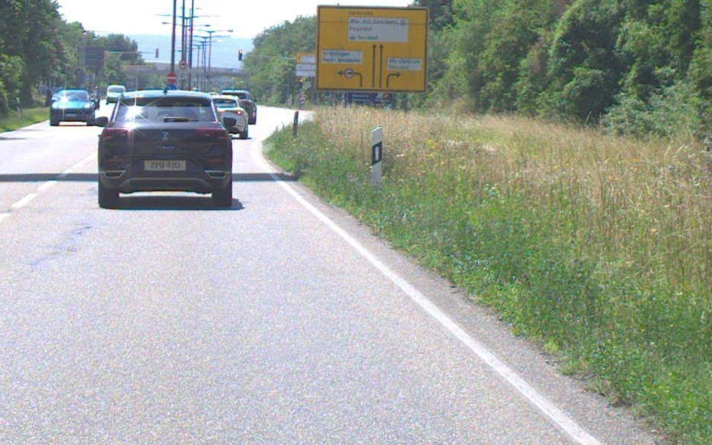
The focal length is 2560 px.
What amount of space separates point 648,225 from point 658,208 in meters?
0.16

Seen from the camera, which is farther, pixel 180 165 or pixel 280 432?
pixel 180 165

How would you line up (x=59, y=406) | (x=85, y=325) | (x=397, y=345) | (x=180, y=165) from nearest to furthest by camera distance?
(x=59, y=406), (x=397, y=345), (x=85, y=325), (x=180, y=165)

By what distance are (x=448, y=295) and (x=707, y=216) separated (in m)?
2.15

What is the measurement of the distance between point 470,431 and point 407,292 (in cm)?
768

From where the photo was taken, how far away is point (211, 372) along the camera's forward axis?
549 inches

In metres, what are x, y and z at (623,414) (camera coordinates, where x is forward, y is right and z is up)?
(12.16, 1.26, -0.89)

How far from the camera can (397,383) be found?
1335 cm

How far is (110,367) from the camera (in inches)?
552

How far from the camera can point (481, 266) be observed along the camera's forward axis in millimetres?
20120

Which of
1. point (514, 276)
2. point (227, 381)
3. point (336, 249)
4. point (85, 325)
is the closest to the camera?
point (227, 381)

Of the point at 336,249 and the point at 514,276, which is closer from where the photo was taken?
the point at 514,276

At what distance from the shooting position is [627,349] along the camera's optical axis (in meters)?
14.0

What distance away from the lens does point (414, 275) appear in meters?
20.8

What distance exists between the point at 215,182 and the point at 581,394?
64.3 ft

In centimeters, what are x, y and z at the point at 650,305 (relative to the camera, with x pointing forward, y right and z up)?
(1691, 192, -53)

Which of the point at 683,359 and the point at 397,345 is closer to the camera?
the point at 683,359

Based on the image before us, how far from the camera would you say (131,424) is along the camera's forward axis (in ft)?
38.4

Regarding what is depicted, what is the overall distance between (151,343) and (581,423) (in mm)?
4218

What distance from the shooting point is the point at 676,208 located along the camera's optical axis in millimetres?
21429

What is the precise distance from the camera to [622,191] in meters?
22.5

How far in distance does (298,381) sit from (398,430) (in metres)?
1.84

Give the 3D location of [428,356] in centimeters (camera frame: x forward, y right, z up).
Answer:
(1464, 41, -76)
